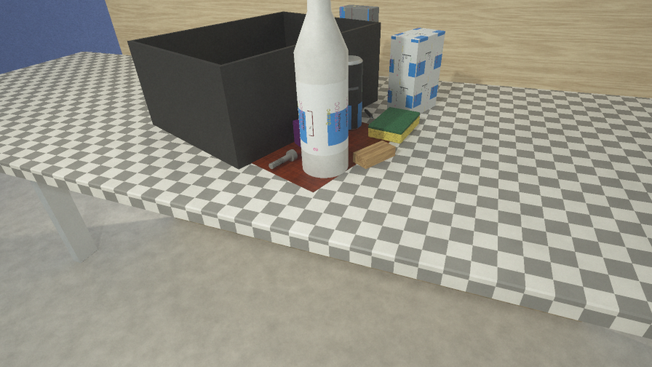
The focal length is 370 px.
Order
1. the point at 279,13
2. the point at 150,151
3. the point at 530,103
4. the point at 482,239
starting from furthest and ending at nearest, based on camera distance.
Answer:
the point at 279,13
the point at 530,103
the point at 150,151
the point at 482,239

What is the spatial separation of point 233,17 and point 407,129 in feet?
2.95

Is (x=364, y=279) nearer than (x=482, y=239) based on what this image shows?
No

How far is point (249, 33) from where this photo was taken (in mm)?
883

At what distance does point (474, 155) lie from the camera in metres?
0.63

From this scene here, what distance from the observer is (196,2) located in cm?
131.1

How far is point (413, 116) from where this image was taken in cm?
72.0

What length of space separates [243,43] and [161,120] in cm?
27.9

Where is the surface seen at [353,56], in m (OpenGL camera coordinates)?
(0.051, 0.235, -0.687)

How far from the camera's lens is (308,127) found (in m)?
0.55

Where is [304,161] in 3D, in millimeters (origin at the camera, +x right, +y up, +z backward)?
(-34, 35, -592)

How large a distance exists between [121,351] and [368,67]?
134.7 cm

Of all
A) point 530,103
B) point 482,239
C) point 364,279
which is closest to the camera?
point 482,239

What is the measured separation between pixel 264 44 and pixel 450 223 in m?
0.67

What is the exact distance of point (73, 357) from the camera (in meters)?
1.36

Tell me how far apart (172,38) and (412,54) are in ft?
1.58

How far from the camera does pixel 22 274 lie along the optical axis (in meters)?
1.72

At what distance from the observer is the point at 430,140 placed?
68.7cm

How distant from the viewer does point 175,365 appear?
51.99 inches

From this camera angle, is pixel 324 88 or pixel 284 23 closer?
pixel 324 88

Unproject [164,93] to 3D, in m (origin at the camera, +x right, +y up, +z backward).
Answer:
(-0.298, 0.166, -0.686)

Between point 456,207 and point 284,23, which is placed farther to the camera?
point 284,23

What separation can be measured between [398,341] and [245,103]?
1.13 m
